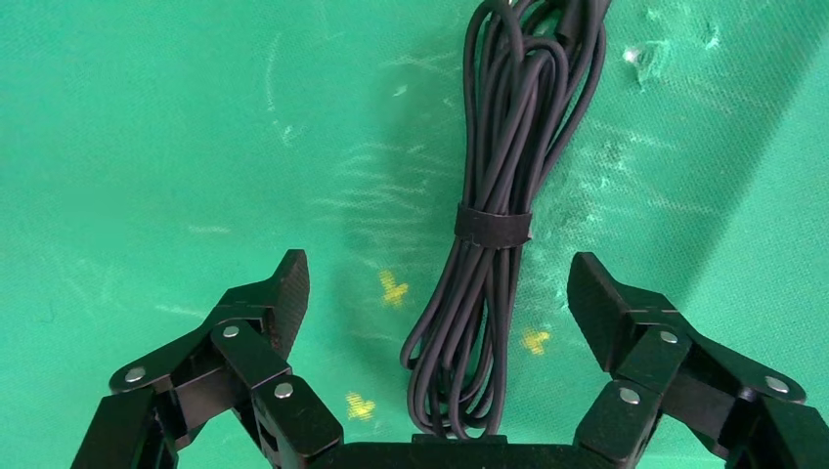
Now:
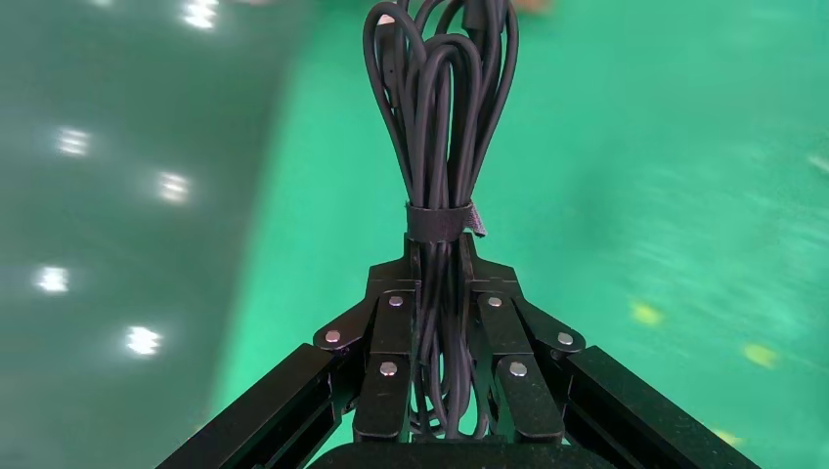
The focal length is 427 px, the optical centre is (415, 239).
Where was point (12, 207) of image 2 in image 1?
out of view
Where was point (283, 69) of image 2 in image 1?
out of view
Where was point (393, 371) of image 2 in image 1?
on the gripper
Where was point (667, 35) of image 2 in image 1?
out of view
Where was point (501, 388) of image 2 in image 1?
on the gripper
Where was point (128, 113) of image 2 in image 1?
out of view
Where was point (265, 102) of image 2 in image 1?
out of view
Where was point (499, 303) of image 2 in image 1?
on the gripper
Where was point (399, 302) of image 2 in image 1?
on the gripper
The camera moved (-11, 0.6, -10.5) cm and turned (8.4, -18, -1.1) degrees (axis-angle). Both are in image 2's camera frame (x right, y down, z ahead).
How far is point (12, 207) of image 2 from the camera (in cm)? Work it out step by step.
Same point in image 1: out of view, so can't triangulate
Depth ≈ 59.7 cm
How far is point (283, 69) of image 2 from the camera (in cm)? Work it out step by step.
Same point in image 1: out of view, so can't triangulate
Depth ≈ 37.6 cm
